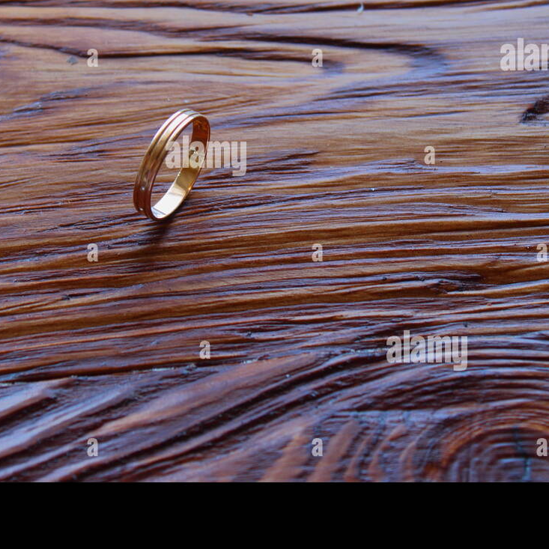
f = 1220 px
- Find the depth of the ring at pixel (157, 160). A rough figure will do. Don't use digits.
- Eight inches.
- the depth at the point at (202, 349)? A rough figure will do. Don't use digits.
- Eight inches.
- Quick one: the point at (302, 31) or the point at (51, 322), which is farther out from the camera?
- The point at (302, 31).
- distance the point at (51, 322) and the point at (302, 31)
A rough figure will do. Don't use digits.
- Three inches.
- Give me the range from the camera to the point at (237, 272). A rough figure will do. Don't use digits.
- Eight inches.
